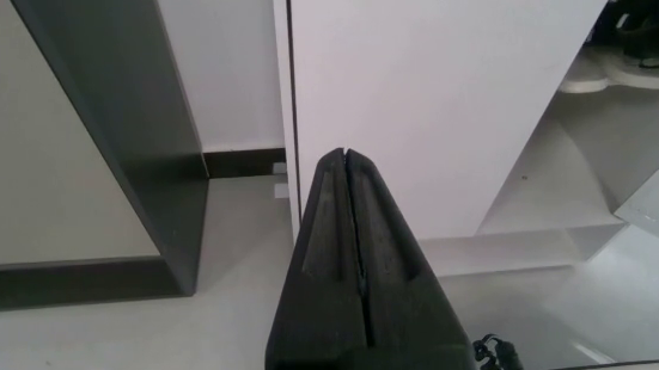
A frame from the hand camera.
Tell which is farther away: the surface at (569, 171) or the surface at (165, 146). -> The surface at (569, 171)
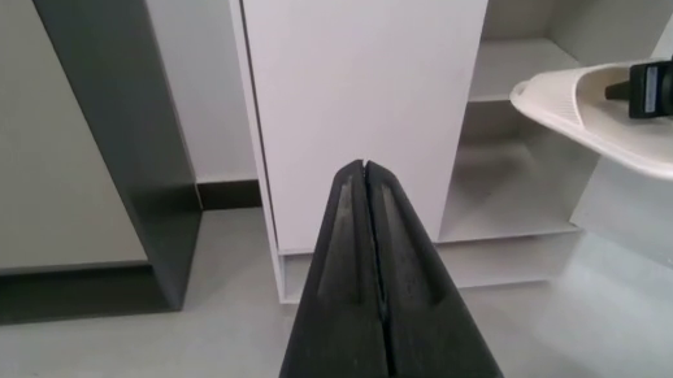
Tell which is farther away: the surface at (191, 51) or the surface at (669, 29). -> The surface at (191, 51)
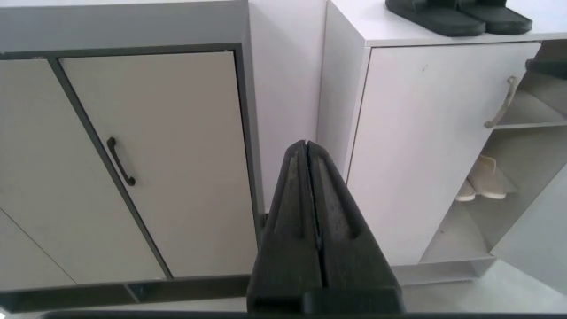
Tell which is farther away: the surface at (221, 226) or the surface at (458, 133). -> The surface at (221, 226)
